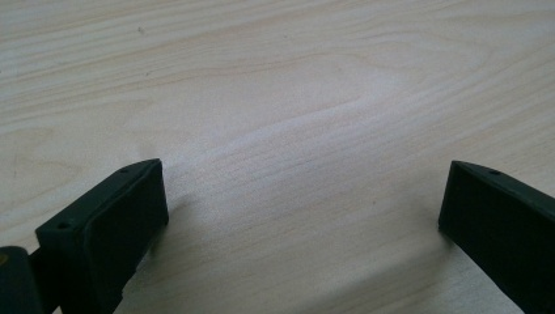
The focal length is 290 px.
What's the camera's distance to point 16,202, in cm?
10.3 cm

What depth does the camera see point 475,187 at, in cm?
7.3 cm

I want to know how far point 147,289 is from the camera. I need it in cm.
9.0 cm

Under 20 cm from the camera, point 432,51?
Yep

